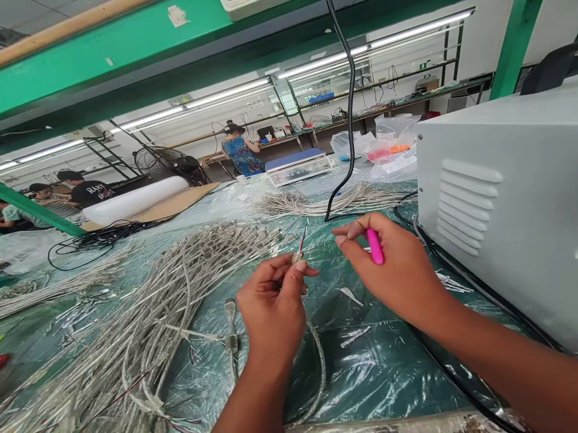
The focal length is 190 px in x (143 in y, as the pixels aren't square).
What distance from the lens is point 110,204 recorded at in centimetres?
106.8

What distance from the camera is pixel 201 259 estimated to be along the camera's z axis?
46.9 centimetres

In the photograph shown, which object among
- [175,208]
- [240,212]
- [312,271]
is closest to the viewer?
[312,271]

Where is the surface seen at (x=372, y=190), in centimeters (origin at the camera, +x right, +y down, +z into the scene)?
(24.8, -10.2, 53.7)

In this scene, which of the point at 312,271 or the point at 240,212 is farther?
the point at 240,212

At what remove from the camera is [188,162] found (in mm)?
1476

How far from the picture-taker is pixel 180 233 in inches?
30.59

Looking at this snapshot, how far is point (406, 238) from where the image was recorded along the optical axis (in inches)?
6.11

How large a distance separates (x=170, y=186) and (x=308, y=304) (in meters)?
1.284

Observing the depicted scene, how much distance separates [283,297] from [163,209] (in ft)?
3.674

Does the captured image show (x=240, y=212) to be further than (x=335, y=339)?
Yes

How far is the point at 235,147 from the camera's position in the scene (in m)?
2.468

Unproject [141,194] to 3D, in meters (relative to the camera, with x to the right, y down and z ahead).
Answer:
(-0.811, -0.158, 1.163)

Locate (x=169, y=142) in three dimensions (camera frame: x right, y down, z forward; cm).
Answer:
(-196.4, -162.8, 345.0)

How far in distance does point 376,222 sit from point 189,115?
3.862 metres

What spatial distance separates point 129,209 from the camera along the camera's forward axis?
107.9 centimetres

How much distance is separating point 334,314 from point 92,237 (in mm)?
1286

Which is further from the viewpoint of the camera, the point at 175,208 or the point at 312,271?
the point at 175,208

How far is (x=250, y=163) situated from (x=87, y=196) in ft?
8.471

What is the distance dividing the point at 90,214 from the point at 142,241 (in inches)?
19.63

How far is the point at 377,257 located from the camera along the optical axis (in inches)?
6.13

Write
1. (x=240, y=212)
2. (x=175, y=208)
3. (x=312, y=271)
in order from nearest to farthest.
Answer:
1. (x=312, y=271)
2. (x=240, y=212)
3. (x=175, y=208)

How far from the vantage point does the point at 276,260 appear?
21.0 centimetres
